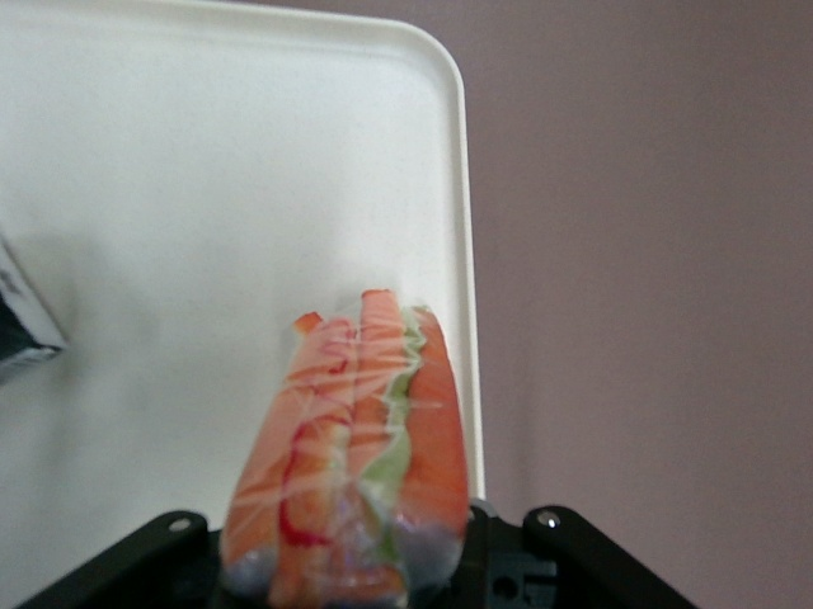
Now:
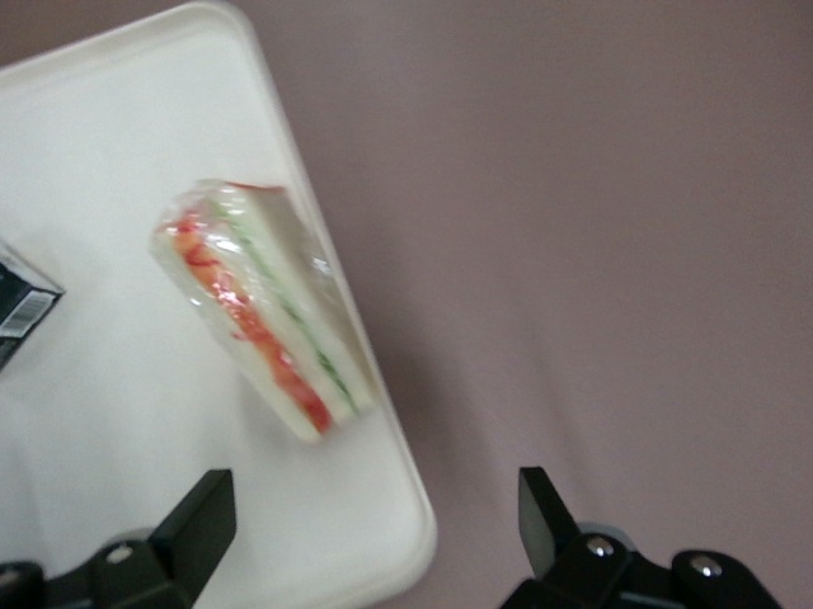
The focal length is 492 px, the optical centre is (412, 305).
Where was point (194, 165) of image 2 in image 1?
[327, 232]
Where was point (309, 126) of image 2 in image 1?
[490, 240]
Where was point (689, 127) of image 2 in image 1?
out of view
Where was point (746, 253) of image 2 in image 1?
out of view
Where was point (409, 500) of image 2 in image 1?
out of view
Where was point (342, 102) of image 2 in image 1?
[538, 226]
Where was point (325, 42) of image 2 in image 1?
[540, 143]
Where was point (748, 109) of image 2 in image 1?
out of view
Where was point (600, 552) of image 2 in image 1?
on the gripper
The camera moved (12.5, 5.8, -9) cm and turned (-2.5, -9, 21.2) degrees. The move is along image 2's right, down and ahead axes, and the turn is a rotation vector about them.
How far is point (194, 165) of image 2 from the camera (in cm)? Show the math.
In image 1: (327, 232)
Lens distortion: small
Without the rotation = (327, 232) rotated by (2.5, 9, -21.2) degrees = (379, 233)
Parallax in x = 379 - 194 = 185 px
Pixels from centre = 379 - 412 = -33 px
Depth = (focal length * move right - pixels from centre * move ahead) / parallax = (492 * 12.5 - (-33) * (-9)) / 185 = (6150 - 297) / 185 = 5853 / 185 = 31.6 cm
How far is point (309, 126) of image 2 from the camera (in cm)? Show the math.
In image 1: (490, 240)
Lens distortion: small
Without the rotation = (490, 240) rotated by (2.5, 9, -21.2) degrees = (536, 176)
Parallax in x = 536 - 309 = 227 px
Pixels from centre = 536 - 412 = 124 px
Depth = (focal length * move right - pixels from centre * move ahead) / parallax = (492 * 12.5 - 124 * (-9)) / 227 = (6150 - (-1116)) / 227 = 7266 / 227 = 32.0 cm
